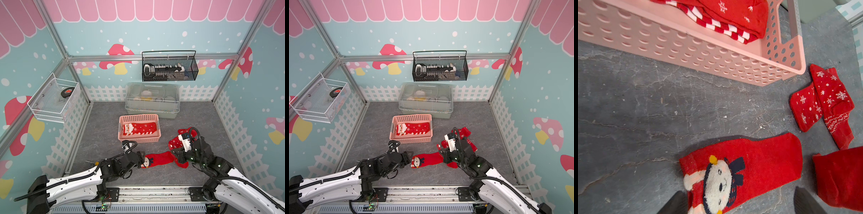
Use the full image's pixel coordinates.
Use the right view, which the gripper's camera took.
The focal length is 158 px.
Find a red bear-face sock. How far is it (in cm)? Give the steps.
Position in the image: (746, 170)
Edge pixels: (727, 140), (750, 199)
Span in pixels = sqrt((750 - 727)^2 + (199 - 140)^2) = 63 px
Actual span: about 8.7 cm
Distance = focal length * actual span / span in pixels = 158 * 8.7 / 63 = 21.8 cm
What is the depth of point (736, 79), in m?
0.256
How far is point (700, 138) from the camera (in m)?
0.212
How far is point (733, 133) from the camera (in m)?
0.243
